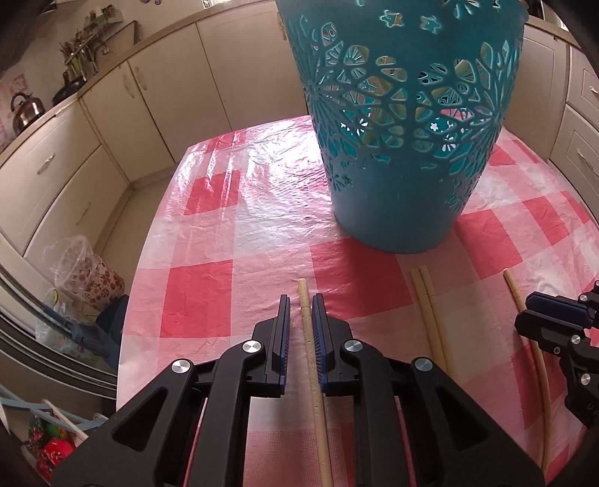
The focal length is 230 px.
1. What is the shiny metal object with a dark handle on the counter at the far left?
A kettle
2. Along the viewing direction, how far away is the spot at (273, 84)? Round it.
The spot at (273, 84) sits 0.83 m from the camera.
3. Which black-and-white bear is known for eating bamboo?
The giant panda
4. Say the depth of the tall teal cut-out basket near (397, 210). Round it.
Seen from the camera, the tall teal cut-out basket near (397, 210) lies at a depth of 0.11 m.
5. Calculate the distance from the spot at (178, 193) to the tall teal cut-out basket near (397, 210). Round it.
The tall teal cut-out basket near (397, 210) lies at a distance from the spot at (178, 193) of about 0.21 m.
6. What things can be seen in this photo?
A teal basket, thin wooden sticks, a checked tablecloth, cabinets, a kettle, plastic bags and black grippers
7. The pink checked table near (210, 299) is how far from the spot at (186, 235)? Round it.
The distance of the spot at (186, 235) from the pink checked table near (210, 299) is about 0.07 m.
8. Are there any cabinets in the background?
Yes, light-coloured ones
